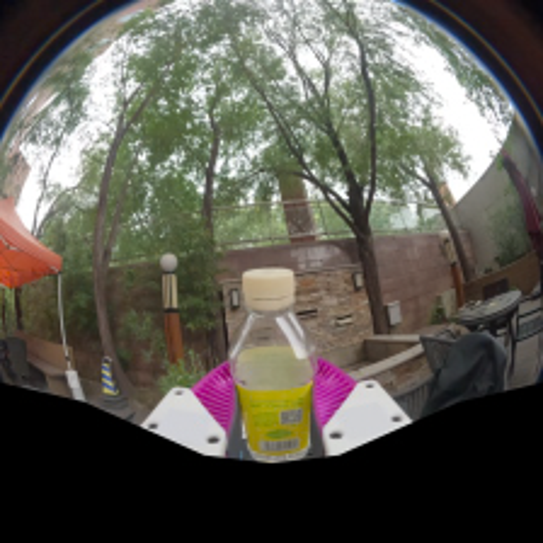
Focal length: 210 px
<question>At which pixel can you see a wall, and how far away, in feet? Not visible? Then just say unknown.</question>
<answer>(304, 287), 11.6 feet</answer>
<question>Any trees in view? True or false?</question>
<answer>true</answer>
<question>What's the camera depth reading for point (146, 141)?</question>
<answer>9.3 feet</answer>
